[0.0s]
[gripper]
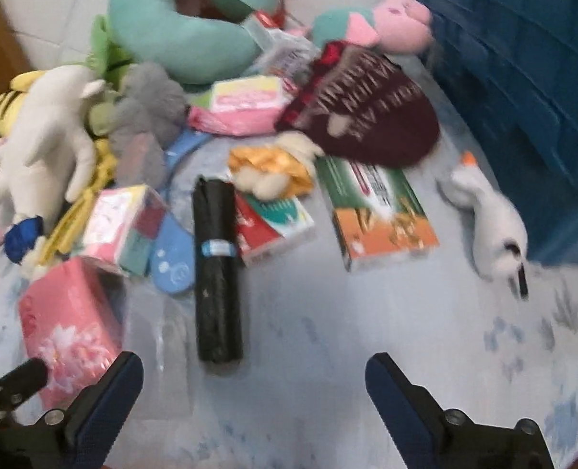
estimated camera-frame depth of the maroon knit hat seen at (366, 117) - 0.304 metres
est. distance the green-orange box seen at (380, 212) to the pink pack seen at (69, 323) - 0.269 metres
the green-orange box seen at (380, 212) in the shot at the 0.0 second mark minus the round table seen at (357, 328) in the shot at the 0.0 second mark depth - 0.037 metres
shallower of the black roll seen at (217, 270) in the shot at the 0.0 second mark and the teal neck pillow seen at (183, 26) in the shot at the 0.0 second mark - The black roll
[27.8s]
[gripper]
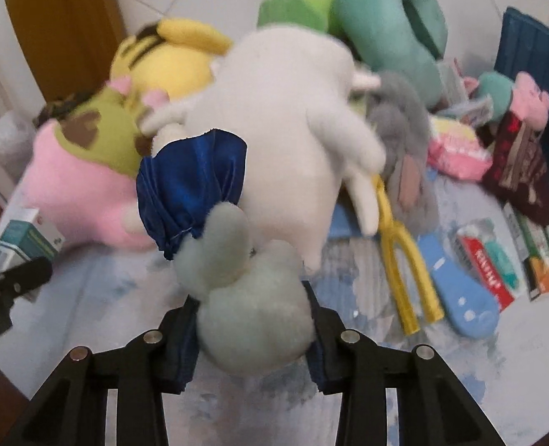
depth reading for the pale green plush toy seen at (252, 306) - 0.082 metres
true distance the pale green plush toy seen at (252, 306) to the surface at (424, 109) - 0.303 metres
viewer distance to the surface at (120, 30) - 0.523 metres
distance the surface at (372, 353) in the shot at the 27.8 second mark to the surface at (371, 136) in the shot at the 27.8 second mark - 0.126 metres
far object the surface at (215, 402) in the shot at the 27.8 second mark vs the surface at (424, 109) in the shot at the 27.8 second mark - The surface at (424, 109) in the shot at the 27.8 second mark
